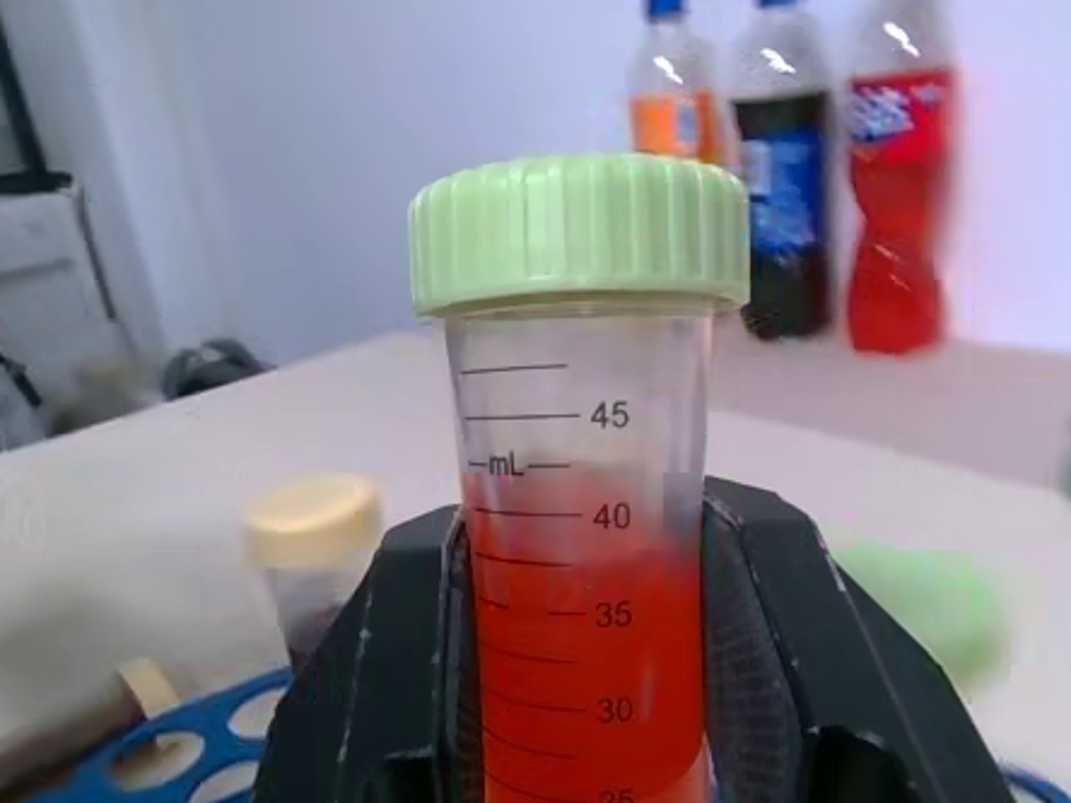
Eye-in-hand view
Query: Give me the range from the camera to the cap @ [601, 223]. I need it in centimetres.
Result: 8 centimetres
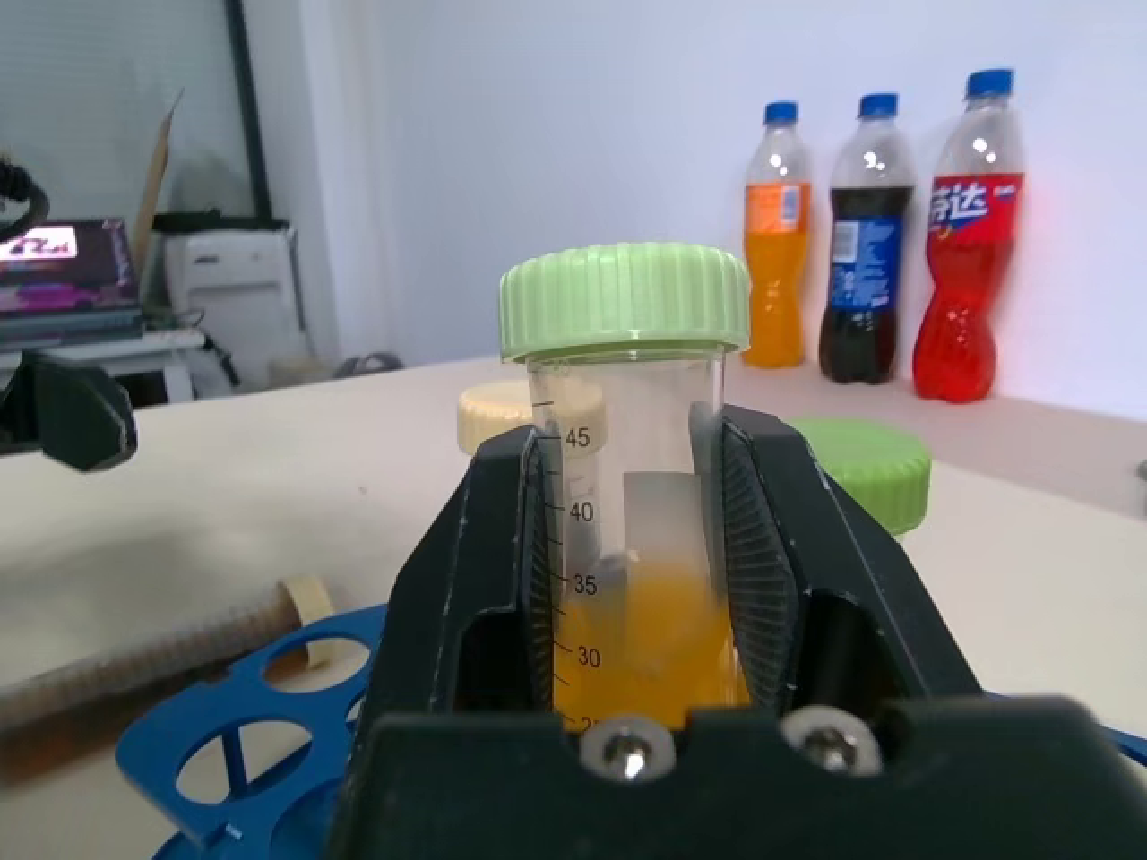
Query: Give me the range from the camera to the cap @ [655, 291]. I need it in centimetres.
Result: 9 centimetres
